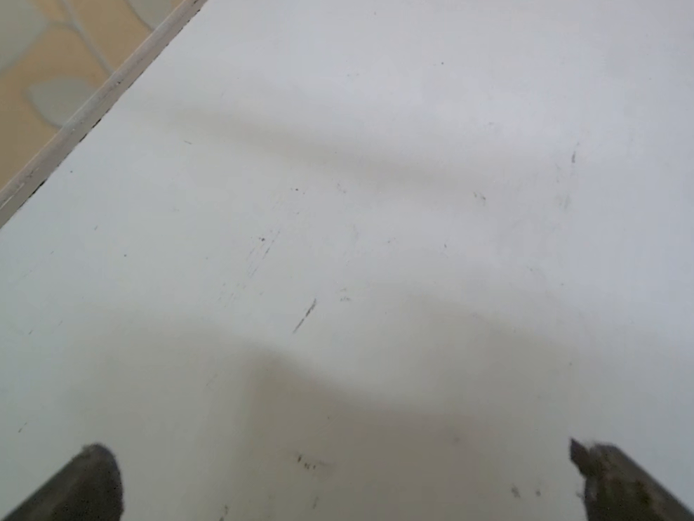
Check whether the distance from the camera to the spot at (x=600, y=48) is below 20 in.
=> Yes
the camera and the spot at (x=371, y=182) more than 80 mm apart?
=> Yes
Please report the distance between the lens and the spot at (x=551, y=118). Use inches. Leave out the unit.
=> 8.1
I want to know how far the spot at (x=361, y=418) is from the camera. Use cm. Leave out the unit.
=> 15.5
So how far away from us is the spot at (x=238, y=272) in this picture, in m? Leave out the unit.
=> 0.185
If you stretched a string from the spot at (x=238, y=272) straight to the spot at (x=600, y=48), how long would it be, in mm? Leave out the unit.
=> 202
